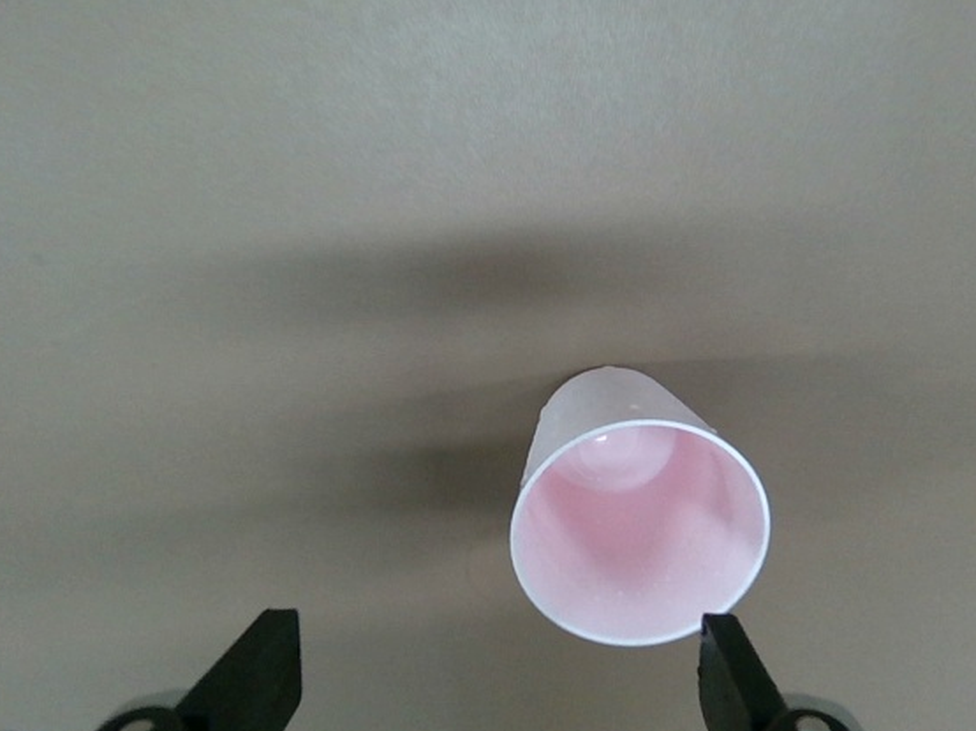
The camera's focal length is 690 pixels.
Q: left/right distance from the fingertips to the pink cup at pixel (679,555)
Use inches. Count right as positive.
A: 2.2
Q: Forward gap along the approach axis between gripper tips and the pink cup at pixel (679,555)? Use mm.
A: 70
